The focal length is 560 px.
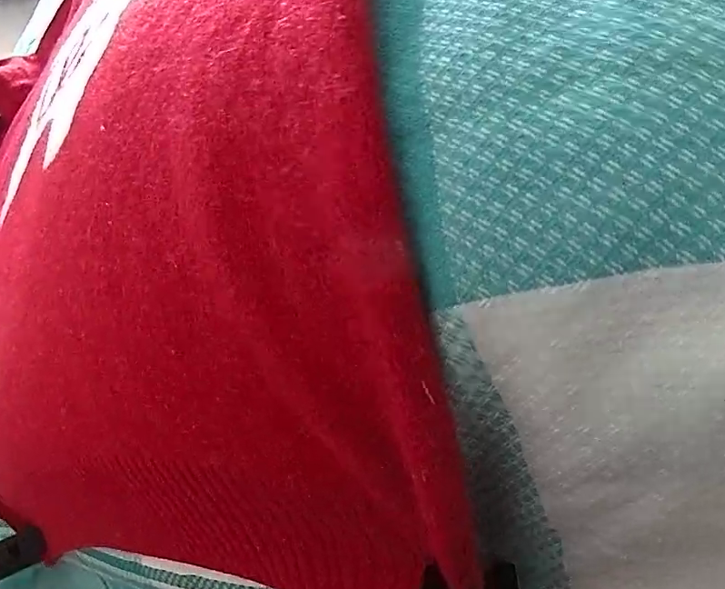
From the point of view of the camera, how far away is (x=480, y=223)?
7.4cm

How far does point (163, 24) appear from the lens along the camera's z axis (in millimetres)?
148

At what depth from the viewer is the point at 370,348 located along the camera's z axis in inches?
3.53

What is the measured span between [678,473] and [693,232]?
3.2cm

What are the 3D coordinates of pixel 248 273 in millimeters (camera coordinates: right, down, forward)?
(-22, -5, 108)

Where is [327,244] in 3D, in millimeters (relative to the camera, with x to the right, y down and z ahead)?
(-6, -8, 92)

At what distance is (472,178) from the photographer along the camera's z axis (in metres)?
0.075

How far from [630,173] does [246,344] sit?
0.078 m

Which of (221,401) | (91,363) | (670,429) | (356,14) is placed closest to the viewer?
(670,429)

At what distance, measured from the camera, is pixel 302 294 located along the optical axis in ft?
0.326

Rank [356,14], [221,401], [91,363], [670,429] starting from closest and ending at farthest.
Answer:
[670,429] < [356,14] < [221,401] < [91,363]

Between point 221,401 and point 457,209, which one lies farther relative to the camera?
point 221,401

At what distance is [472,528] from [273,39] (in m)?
0.099

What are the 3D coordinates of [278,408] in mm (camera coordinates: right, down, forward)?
(-17, 22, 111)

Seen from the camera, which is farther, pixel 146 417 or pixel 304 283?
pixel 146 417

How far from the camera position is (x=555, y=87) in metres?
0.069

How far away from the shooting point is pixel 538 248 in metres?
0.070

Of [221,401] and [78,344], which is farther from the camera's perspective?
[78,344]

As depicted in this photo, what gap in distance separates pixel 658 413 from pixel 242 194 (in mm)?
82

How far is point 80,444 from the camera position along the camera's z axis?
166mm

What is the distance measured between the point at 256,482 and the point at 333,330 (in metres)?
0.049

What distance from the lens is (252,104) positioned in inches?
4.08

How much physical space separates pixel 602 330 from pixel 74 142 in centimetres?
17.2
